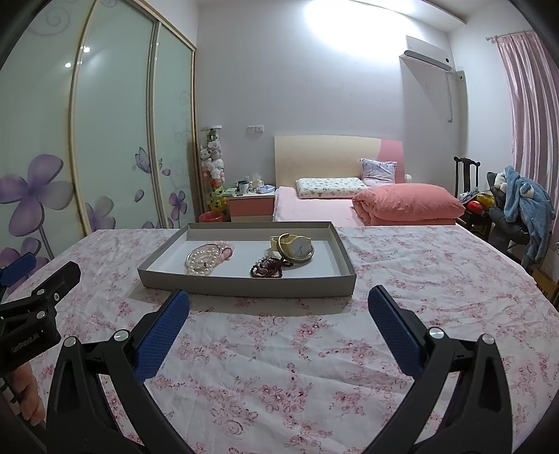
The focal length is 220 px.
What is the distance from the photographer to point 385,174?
2.071 metres

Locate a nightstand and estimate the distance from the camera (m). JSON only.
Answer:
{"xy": [250, 204], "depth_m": 2.066}

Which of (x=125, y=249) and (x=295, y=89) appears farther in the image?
(x=295, y=89)

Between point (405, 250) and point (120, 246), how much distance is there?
66.6 centimetres

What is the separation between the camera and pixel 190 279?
0.909 feet

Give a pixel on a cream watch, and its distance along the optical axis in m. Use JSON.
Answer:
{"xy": [295, 247], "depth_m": 0.362}

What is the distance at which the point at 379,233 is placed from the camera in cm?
46.9

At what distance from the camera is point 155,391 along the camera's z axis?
136 millimetres

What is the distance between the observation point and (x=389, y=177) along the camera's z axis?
2080mm

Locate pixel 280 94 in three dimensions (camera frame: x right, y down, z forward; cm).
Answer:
(0.8, -142.5, 200.9)

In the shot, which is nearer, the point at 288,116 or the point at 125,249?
the point at 125,249

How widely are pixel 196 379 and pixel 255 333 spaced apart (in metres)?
0.088

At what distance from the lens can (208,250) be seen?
392 millimetres

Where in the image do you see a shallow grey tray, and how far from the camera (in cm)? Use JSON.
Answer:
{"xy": [244, 286], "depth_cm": 27.5}

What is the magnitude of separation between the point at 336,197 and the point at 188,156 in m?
1.544

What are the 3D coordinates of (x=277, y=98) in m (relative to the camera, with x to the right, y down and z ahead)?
(-0.022, -1.378, 2.028)

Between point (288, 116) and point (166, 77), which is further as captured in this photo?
point (288, 116)

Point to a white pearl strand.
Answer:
(201,260)

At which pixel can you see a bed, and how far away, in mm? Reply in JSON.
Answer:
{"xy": [367, 206], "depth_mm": 1346}

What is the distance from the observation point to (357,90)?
1.949m

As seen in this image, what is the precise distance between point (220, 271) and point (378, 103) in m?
2.532

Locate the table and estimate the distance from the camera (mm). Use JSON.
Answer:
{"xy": [436, 279], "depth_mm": 280}

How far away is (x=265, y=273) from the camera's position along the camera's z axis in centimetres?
33.2
